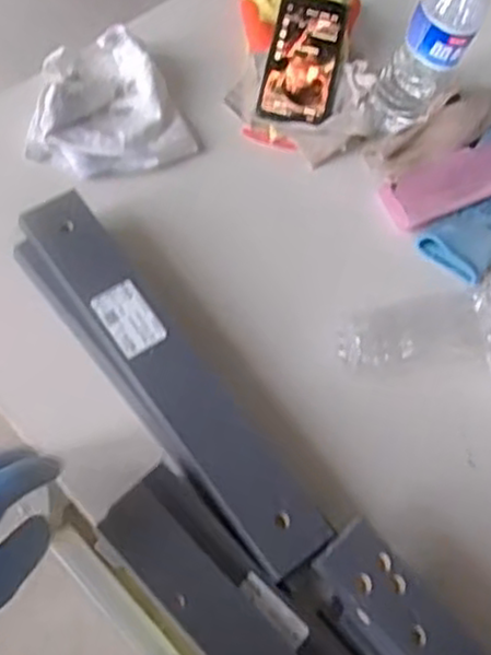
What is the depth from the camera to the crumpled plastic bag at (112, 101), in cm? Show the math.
Opposite edges: (24, 145), (201, 145)
Physical size across the view ≈ 17.9 cm
Size in the image = 201 - 24 = 177 px
Focal length ≈ 790 px
Distance from the camera = focal length × physical size / size in the image = 790 × 17.9 / 177 = 79.9 cm
